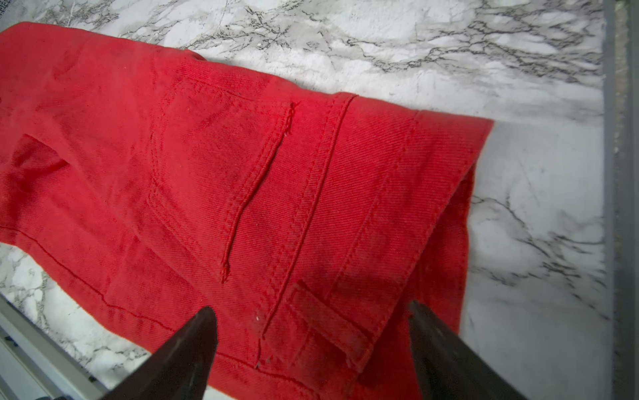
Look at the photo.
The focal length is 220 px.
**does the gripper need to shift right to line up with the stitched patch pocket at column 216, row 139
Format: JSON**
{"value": false}

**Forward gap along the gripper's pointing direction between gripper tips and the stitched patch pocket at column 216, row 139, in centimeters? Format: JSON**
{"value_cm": 10.2}

